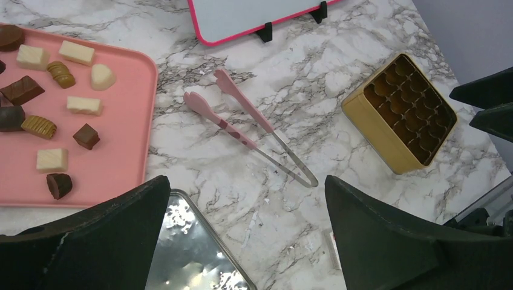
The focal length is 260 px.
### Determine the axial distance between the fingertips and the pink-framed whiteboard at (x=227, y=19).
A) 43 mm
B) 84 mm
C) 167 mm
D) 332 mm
D

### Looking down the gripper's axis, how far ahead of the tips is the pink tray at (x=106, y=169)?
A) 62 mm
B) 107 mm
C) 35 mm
B

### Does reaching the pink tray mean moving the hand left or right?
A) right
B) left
B

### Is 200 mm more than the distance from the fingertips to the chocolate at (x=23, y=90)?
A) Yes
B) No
B

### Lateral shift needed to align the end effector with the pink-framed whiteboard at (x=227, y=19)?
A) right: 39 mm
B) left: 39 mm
B

